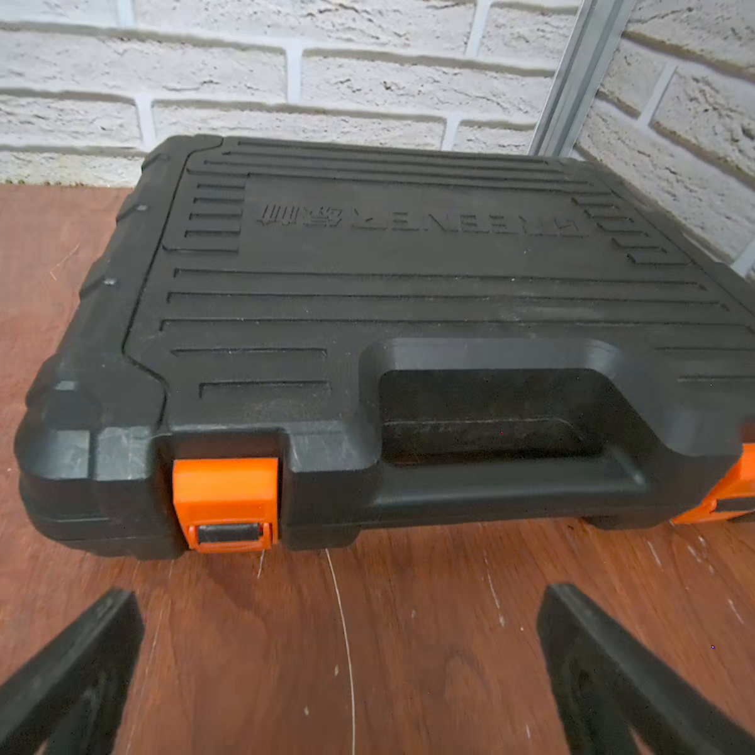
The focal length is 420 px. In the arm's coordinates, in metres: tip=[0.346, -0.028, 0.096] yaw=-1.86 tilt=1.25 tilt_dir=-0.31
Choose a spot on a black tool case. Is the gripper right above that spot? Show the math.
Black tool case: pixel (413, 294)
Where the gripper would land: (328, 699)
Error right in the picture ≈ 0.033 m
Error up in the picture ≈ 0.135 m
Picture right, in the arm's axes = (cos(yaw), sin(yaw)) = (cos(-1.86), sin(-1.86)) = (-0.285, -0.958)
Picture up, in the arm's axes = (-sin(yaw), cos(yaw)) = (0.958, -0.285)
Move = error right × picture right + error up × picture up = 0.033 × (-0.285, -0.958) + 0.135 × (0.958, -0.285) = (0.120, -0.070) m
Goal = tip + move = (0.346, -0.028) + (0.120, -0.070) = (0.466, -0.098) m
Distance to move = √(0.120² + (-0.070)²) = 0.139 m
Lined up (within 0.02 m)? 0.139 ≥ 0.02, so no
